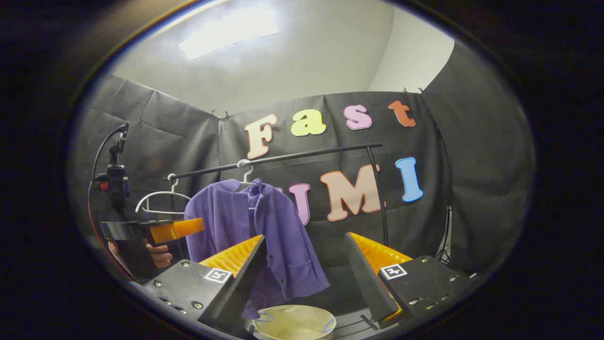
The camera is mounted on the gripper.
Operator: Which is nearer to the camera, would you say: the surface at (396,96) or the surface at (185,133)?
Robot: the surface at (185,133)
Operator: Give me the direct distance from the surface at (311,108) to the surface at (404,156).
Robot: roughly 791 millimetres
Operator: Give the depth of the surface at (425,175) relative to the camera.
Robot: roughly 775 millimetres
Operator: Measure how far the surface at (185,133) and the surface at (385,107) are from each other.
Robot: roughly 1545 millimetres
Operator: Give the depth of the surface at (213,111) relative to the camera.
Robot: roughly 1054 millimetres
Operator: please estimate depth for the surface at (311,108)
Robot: roughly 1085 millimetres
